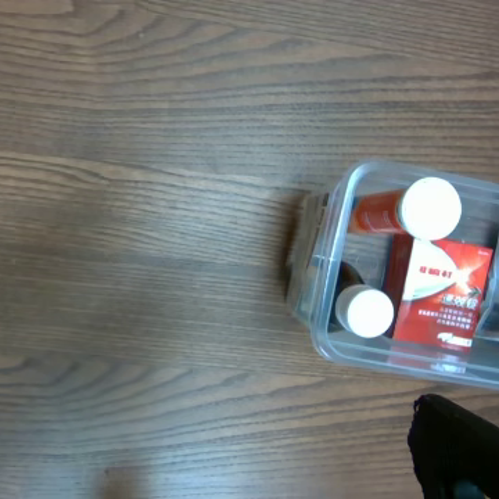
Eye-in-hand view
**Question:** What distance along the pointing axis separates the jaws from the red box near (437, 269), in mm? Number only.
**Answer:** 242

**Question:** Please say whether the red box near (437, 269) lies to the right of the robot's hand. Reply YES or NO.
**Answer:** YES

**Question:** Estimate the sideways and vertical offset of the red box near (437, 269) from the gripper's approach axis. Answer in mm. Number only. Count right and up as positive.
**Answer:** 192, -98

